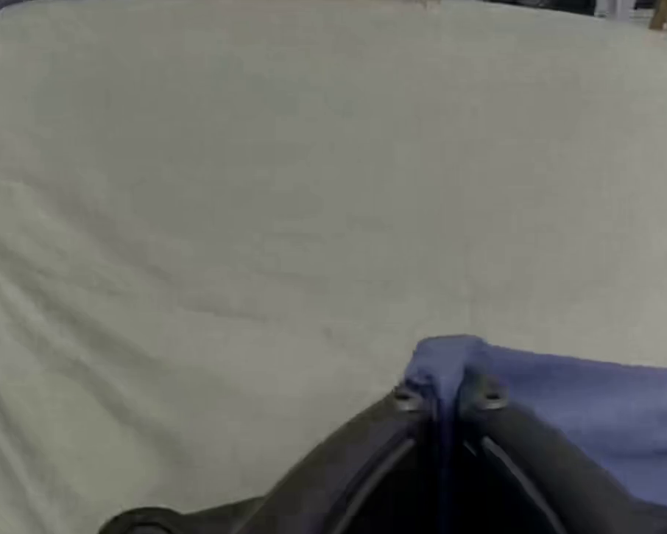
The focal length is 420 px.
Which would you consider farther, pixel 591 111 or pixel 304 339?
pixel 591 111

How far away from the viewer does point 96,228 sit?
28.8 cm

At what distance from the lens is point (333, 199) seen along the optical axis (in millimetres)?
305

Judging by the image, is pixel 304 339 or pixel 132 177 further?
pixel 132 177

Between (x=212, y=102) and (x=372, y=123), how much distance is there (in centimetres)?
16.2

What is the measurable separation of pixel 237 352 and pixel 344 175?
6.26 inches

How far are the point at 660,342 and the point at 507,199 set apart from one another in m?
0.158

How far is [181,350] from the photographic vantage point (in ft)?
0.769

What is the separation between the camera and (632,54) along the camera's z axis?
51.4 cm

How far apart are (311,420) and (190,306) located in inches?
3.92

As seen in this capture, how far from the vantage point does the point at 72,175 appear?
32.2 centimetres

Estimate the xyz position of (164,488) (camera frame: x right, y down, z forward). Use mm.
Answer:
(-89, 112, 189)

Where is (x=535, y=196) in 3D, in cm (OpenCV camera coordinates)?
(15.9, -5.4, 30.2)

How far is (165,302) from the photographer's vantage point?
0.253 meters

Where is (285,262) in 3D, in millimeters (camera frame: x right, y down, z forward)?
(-31, -2, 271)

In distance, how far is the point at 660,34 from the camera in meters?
0.608

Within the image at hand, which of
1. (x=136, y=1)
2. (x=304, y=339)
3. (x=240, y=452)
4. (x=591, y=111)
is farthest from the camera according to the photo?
(x=136, y=1)

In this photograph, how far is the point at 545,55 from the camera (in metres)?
0.480

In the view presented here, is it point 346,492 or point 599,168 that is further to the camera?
point 599,168

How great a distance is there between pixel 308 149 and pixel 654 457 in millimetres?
322

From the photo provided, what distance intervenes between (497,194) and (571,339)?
0.130 metres

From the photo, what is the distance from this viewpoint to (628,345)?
21.9cm

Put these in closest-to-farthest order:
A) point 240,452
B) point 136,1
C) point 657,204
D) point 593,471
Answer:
1. point 593,471
2. point 240,452
3. point 657,204
4. point 136,1
